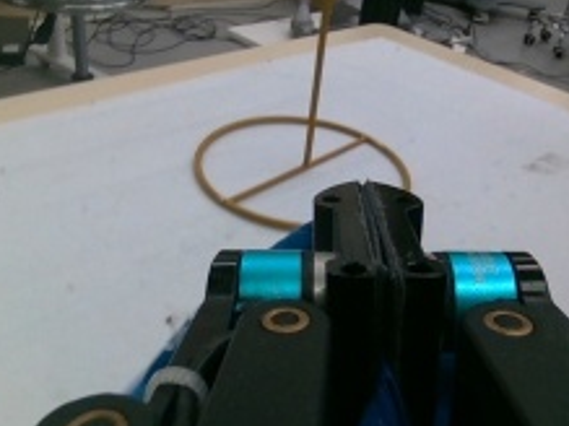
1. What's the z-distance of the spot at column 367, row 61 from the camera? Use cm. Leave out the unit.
63.1
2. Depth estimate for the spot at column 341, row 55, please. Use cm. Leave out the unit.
63.7
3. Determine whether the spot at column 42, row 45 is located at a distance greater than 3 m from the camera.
no
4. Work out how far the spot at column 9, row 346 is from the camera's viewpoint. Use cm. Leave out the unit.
26.4
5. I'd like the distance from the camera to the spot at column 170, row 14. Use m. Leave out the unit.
2.708
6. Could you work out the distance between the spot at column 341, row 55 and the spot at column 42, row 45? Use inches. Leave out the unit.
70.3
